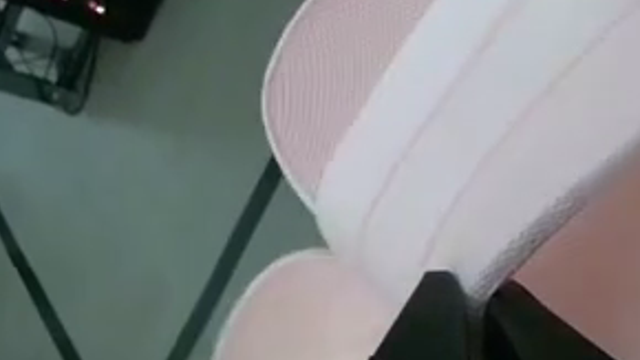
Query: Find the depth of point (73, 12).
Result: 2.168 metres
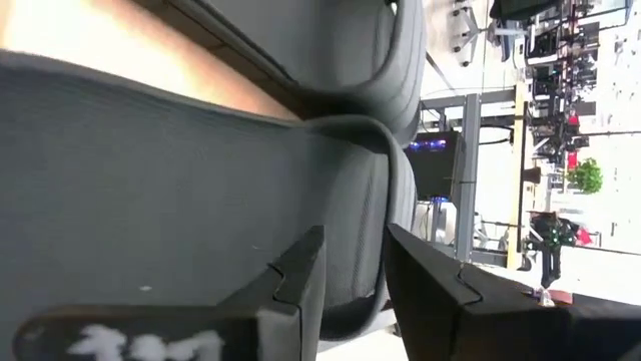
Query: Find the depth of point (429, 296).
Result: 0.070 metres
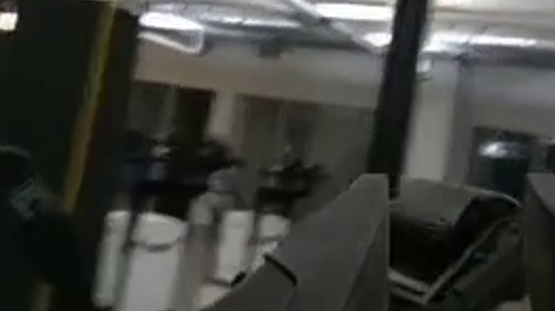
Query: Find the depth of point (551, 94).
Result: 5.045 metres
